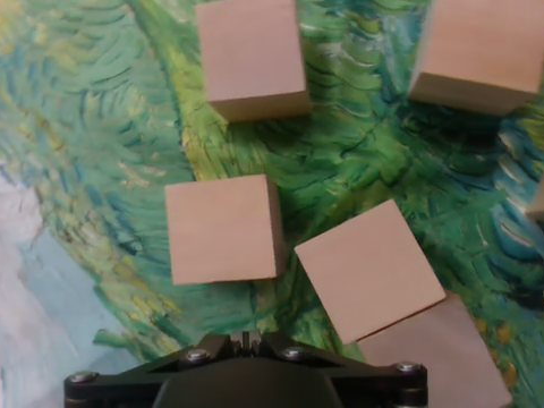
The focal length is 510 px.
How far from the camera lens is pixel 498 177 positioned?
327mm

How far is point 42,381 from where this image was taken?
13.97 inches

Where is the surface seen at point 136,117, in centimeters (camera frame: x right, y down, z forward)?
(-9.5, -6.1, 35.4)

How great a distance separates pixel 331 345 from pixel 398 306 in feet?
0.23

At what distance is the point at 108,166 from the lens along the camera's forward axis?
0.36 meters

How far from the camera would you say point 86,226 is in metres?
0.36

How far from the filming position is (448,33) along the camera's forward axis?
279 millimetres

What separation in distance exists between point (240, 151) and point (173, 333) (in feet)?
0.43

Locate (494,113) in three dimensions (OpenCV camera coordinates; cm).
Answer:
(13.8, -5.6, 32.4)

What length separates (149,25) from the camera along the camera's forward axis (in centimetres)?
36.0

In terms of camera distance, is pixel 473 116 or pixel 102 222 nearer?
pixel 473 116

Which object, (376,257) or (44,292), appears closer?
(376,257)

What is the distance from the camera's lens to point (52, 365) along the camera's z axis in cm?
35.4

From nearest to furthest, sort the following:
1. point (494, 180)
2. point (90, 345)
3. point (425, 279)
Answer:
point (425, 279) < point (494, 180) < point (90, 345)

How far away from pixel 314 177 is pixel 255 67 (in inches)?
3.34

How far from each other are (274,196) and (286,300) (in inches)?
2.78

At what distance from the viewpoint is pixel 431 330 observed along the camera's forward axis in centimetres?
27.3

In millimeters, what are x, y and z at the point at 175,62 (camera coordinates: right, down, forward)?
(-68, -99, 356)

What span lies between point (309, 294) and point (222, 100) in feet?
0.45

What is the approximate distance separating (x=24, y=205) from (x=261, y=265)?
0.635 ft

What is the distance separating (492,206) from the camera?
1.069ft

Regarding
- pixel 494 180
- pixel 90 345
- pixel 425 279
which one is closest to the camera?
pixel 425 279
